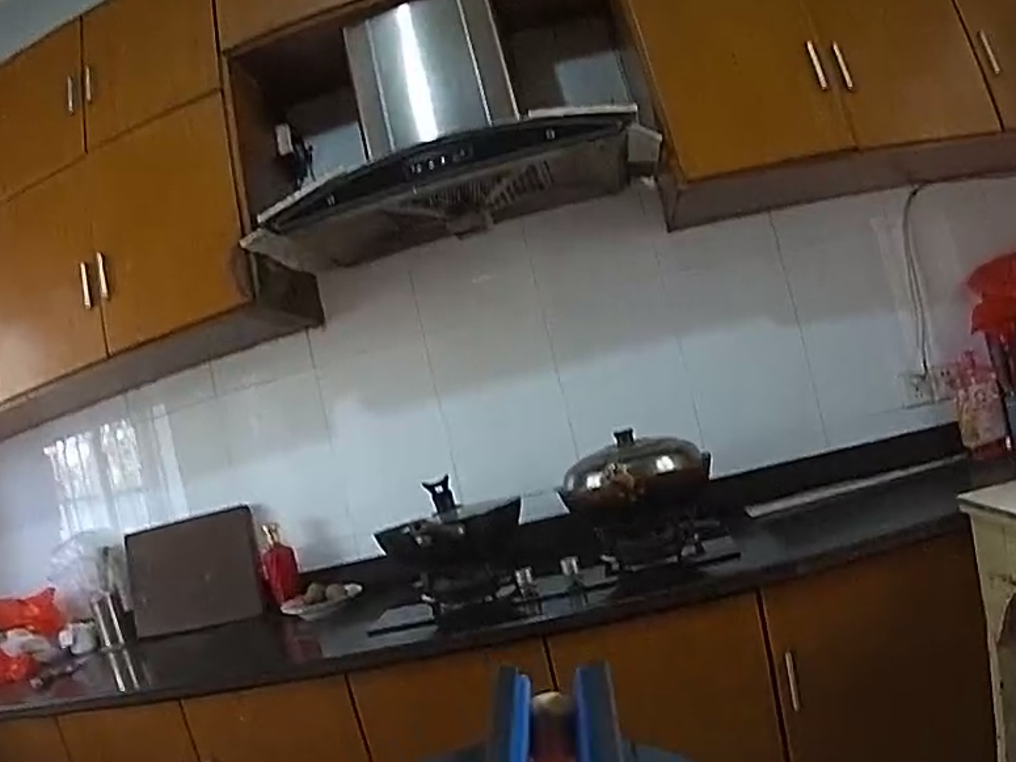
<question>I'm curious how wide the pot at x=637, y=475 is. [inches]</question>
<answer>6.1 in.</answer>
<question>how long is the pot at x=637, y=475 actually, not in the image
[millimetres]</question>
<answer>281 mm.</answer>
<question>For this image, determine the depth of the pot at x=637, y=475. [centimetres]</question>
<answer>152.1 cm.</answer>
